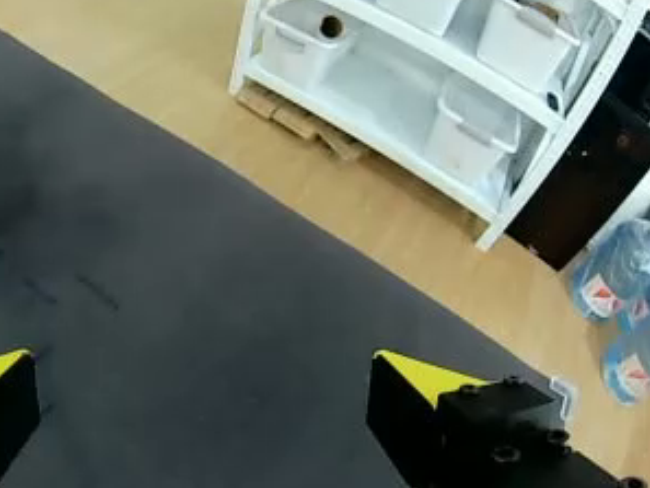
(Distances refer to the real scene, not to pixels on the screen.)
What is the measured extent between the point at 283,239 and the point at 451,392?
0.324 m

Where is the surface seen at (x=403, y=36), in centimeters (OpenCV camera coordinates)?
(25.3, -59.3, 124.7)

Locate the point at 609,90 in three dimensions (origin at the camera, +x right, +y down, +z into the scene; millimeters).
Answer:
(916, -429, 1188)

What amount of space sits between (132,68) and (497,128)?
53.06 inches

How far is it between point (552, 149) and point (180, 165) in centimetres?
120.2

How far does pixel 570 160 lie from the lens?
1366mm

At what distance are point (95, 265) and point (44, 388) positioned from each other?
11.0 cm

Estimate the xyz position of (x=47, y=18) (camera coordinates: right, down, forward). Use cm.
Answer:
(-121.9, -102.2, 163.0)

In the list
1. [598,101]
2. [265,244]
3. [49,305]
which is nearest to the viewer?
[49,305]

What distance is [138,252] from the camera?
352 millimetres

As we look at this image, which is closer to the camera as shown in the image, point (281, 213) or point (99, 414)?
point (99, 414)

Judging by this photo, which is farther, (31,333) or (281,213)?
(281,213)

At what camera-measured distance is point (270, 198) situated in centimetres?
43.2

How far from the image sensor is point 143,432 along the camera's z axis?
0.271m

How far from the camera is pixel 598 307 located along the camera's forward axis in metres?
1.496

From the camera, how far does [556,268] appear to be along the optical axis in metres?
1.622

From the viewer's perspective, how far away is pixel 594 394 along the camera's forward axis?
51.50 inches

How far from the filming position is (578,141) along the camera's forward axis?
1.317 m

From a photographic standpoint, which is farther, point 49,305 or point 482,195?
point 482,195

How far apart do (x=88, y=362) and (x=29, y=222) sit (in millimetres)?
139

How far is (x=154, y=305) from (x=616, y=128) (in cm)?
145.9

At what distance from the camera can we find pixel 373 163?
1653 mm

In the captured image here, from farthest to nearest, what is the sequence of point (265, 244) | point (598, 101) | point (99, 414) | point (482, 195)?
1. point (482, 195)
2. point (598, 101)
3. point (265, 244)
4. point (99, 414)
